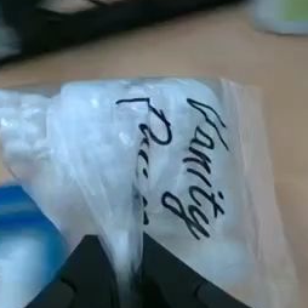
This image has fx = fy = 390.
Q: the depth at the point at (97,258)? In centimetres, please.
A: 8.3 cm
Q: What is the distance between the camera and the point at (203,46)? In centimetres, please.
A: 45.2 cm
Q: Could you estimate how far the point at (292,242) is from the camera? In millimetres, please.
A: 271 mm
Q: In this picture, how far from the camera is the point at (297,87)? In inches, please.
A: 14.9 in
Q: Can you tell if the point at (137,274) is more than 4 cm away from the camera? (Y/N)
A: Y
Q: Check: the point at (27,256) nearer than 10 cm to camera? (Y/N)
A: N
